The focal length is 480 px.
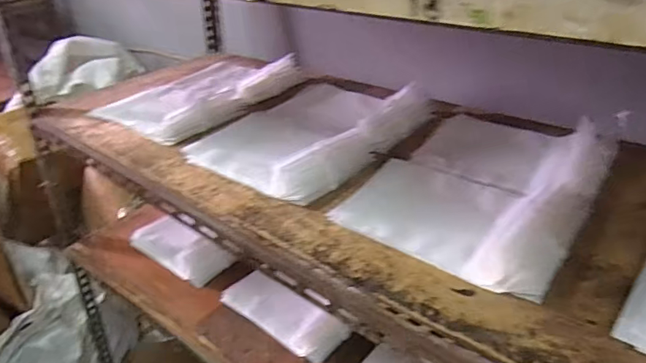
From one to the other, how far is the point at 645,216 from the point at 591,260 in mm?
119

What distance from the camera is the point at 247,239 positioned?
24.13 inches

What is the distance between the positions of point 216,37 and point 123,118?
0.510 m

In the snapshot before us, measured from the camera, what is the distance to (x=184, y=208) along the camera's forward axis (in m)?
0.688

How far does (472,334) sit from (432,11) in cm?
29.8

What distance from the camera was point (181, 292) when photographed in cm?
97.8

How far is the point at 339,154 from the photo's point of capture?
717 mm

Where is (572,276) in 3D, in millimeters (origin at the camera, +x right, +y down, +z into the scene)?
(263, 100, 502)

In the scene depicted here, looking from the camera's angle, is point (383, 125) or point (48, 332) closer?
point (383, 125)

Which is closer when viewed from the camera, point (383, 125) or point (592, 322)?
point (592, 322)

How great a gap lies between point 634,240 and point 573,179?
0.094 meters

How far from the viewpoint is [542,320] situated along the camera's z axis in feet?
1.511

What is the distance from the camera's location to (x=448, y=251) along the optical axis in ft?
1.782

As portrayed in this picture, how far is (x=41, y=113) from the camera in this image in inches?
39.90

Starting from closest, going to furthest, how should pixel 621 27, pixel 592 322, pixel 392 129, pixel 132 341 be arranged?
pixel 621 27 → pixel 592 322 → pixel 392 129 → pixel 132 341

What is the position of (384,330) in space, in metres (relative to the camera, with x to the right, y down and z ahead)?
(0.062, 0.151, 0.482)

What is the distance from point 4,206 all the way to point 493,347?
5.346 feet

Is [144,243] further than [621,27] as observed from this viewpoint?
Yes

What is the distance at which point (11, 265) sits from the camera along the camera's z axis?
1259mm

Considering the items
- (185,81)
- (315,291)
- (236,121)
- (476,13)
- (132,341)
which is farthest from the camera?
(132,341)

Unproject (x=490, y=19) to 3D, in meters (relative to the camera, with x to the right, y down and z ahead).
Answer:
(0.102, -0.098, 0.290)

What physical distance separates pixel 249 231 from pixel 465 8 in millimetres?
408

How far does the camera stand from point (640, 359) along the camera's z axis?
1.351ft
